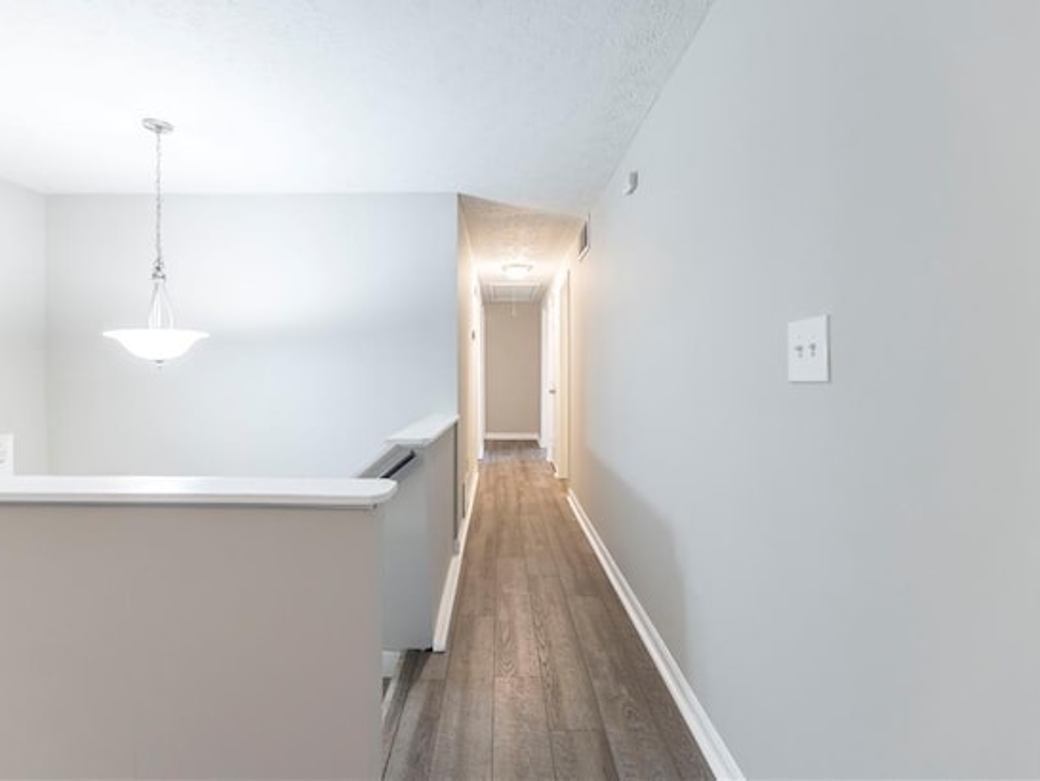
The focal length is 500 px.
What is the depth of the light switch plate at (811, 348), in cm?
105.6
